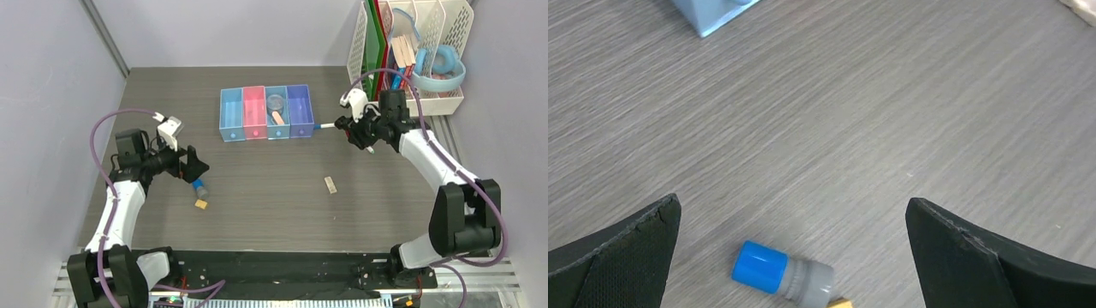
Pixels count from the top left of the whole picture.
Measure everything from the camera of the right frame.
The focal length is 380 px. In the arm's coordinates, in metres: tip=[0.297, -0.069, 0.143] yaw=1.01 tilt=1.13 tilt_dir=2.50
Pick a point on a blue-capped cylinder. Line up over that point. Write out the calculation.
Blue-capped cylinder: pixel (782, 274)
Going straight down, the gripper lands at: (768, 225)
Gap right in the picture ~ 0.007 m
Gap up in the picture ~ -0.032 m
Picture right, in the arm's axes = (cos(yaw), sin(yaw)) = (cos(1.01), sin(1.01)) = (0.532, 0.847)
Picture up, in the arm's axes = (-sin(yaw), cos(yaw)) = (-0.847, 0.532)
Move = gap right * picture right + gap up * picture up = 0.007 * (0.532, 0.847) + (-0.032) * (-0.847, 0.532) = (0.031, -0.011) m
Target = tip + move = (0.297, -0.069) + (0.031, -0.011) = (0.328, -0.080) m
Length of the move = sqrt(0.031**2 + (-0.011)**2) = 0.033 m
Lined up already (within 0.02 m)? 0.033 >= 0.02, so no
